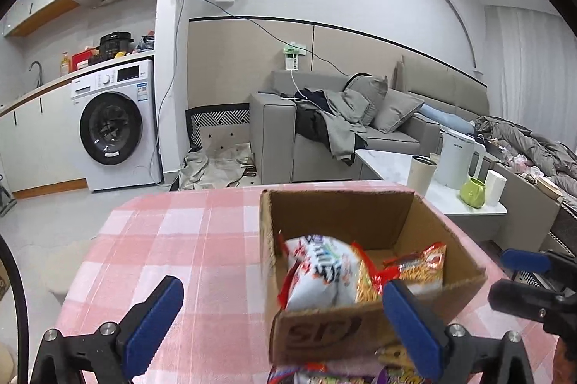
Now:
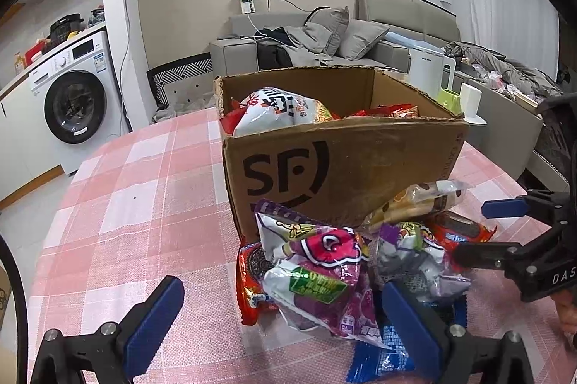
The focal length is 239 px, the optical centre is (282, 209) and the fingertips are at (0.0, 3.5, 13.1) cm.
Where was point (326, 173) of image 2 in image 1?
[354, 331]
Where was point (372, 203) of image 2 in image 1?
[385, 342]
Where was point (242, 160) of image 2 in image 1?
[289, 326]
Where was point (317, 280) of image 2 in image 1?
out of view
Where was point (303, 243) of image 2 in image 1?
out of view
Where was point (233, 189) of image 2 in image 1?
[275, 340]
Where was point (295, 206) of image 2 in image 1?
[323, 348]
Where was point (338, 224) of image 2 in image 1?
[353, 359]
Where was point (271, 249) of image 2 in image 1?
out of view
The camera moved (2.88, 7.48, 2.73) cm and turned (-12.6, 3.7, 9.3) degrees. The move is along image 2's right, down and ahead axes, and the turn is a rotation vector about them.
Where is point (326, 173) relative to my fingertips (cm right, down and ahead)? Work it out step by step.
Same point in image 1: (354, 331)
Lens distortion: too large to triangulate
Depth: about 16.3 cm
Right of the camera: about 3.1 cm
Down from the camera: about -2.6 cm
From the fingertips = (right, down, depth) - fingertips = (3.1, -2.6, 16.3) - (0.0, 3.5, 13.1) = (3.1, -6.1, 3.2) cm
Between the fingers? no
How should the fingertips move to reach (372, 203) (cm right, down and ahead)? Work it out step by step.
Same point in image 1: (385, 342)
Lens distortion: too large to triangulate
Depth: about 19.9 cm
Right of the camera: about 7.9 cm
Down from the camera: about -0.6 cm
From the fingertips = (right, down, depth) - fingertips = (7.9, -0.6, 19.9) - (0.0, 3.5, 13.1) = (7.9, -4.1, 6.8) cm
Between the fingers? no
